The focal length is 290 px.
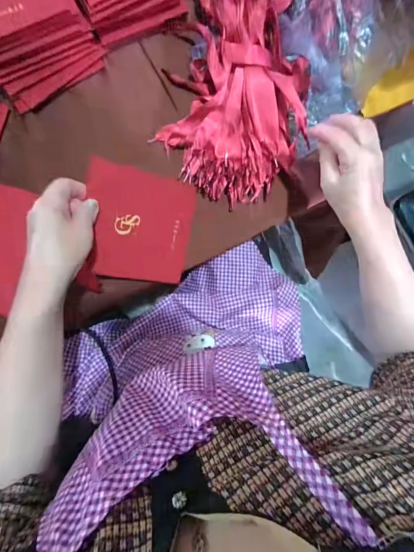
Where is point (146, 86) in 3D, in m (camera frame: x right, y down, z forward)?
(-0.093, -0.292, 0.427)

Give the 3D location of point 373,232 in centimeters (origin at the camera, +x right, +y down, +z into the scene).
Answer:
(19.4, -5.2, 32.3)

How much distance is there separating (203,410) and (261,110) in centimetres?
37.4

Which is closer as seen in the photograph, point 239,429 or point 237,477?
point 237,477

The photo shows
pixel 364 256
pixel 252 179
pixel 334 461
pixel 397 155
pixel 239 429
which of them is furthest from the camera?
pixel 397 155

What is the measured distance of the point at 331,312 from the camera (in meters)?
0.908

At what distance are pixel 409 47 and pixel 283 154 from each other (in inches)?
13.76

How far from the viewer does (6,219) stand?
0.387m

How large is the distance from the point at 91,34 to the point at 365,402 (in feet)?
1.812

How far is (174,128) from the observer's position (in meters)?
0.411

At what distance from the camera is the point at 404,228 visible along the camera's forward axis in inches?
20.61

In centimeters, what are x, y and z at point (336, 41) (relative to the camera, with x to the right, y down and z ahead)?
(18.0, -32.6, 37.4)

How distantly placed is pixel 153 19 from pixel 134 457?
535 mm

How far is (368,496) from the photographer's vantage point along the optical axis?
16.6 centimetres

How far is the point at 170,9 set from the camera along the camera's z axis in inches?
15.52

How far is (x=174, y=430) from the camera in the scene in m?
0.256

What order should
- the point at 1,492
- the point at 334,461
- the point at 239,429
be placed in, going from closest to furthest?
the point at 334,461, the point at 239,429, the point at 1,492

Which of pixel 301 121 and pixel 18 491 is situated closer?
pixel 18 491

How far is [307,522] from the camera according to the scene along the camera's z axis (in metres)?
0.171

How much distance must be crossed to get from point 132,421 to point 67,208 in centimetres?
22.3

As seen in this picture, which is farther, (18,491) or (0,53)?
(0,53)

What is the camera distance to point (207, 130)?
0.388m

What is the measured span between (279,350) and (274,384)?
0.160 meters
